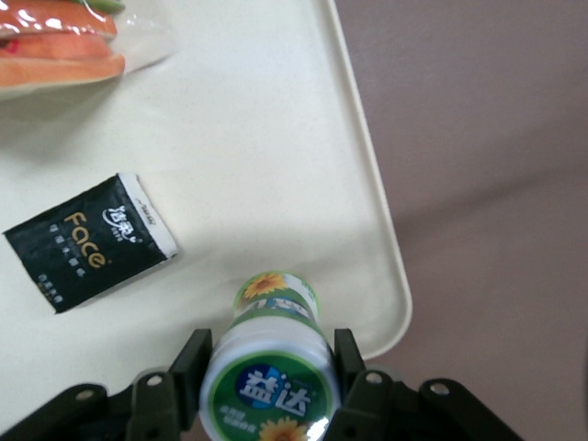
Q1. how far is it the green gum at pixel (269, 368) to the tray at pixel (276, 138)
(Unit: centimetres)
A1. The Euclidean distance from the green gum to the tray measures 13.2 cm.

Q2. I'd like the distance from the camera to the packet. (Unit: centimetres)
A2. The image puts the packet at a depth of 18.9 cm.

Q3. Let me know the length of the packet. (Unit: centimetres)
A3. Measured end to end, the packet is approximately 7.4 cm.

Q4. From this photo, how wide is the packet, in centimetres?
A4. Width-wise, the packet comes in at 5.1 cm.

